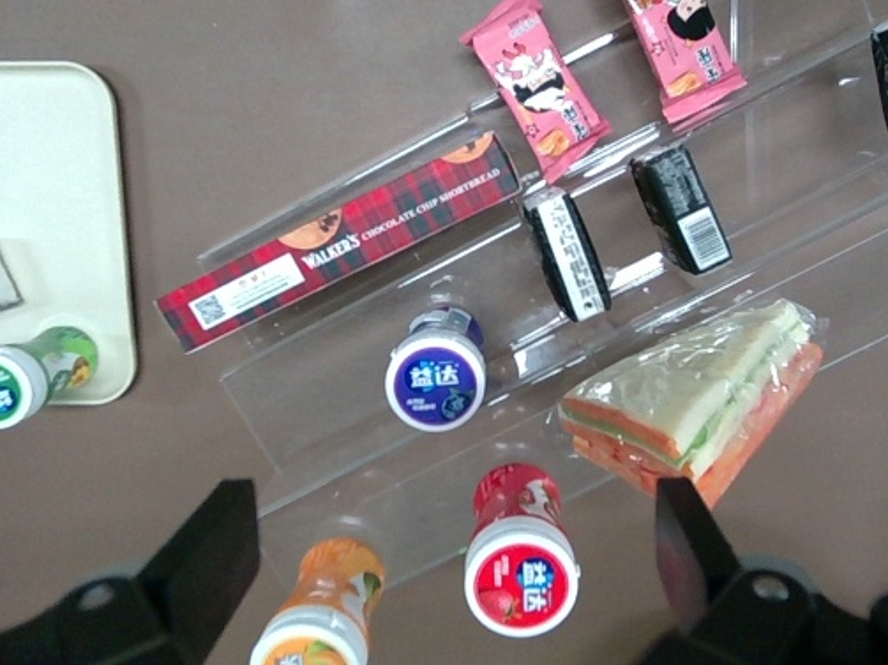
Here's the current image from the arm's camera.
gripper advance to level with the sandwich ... 14.5 cm
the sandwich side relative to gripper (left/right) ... Right
